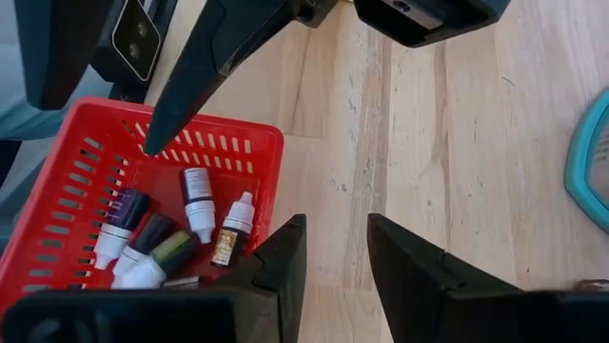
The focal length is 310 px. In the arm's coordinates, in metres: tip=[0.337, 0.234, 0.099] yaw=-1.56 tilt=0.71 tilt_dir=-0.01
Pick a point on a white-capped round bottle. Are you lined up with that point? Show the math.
White-capped round bottle: at (200, 209)
Going straight down, the gripper lands at: (319, 253)
Gap right in the image ≈ -0.074 m
Gap up in the image ≈ 0.023 m
Image right, in the arm's axes = (cos(yaw), sin(yaw)) = (cos(-1.56), sin(-1.56)) = (0.011, -1.000)
Image up, in the arm's axes = (-sin(yaw), cos(yaw)) = (1.000, 0.011)
Move = gap right × image right + gap up × image up = -0.074 × (0.011, -1.000) + 0.023 × (1.000, 0.011) = (0.022, 0.074) m
New position = tip + move = (0.337, 0.234) + (0.022, 0.074) = (0.359, 0.308) m
Distance to move = √(0.022² + 0.074²) = 0.077 m
Lined up (within 0.02 m)? 0.077 ≥ 0.02, so no
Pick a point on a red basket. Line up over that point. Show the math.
Red basket: at (98, 162)
Going straight down, the gripper lands at: (319, 253)
Gap right in the image ≈ -0.131 m
Gap up in the image ≈ 0.046 m
Image right, in the arm's axes = (cos(yaw), sin(yaw)) = (cos(-1.56), sin(-1.56)) = (0.011, -1.000)
Image up, in the arm's axes = (-sin(yaw), cos(yaw)) = (1.000, 0.011)
Move = gap right × image right + gap up × image up = -0.131 × (0.011, -1.000) + 0.046 × (1.000, 0.011) = (0.045, 0.132) m
New position = tip + move = (0.337, 0.234) + (0.045, 0.132) = (0.382, 0.366) m
Distance to move = √(0.045² + 0.132²) = 0.139 m
Lined up before the move (within 0.02 m)? 0.139 ≥ 0.02, so no
